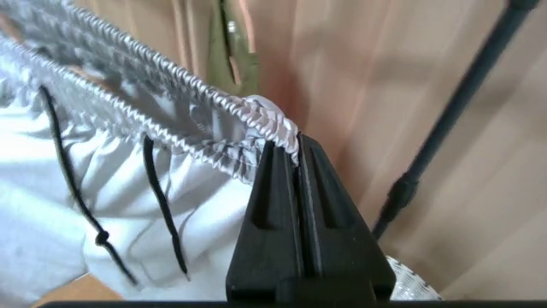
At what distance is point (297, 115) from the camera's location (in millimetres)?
688
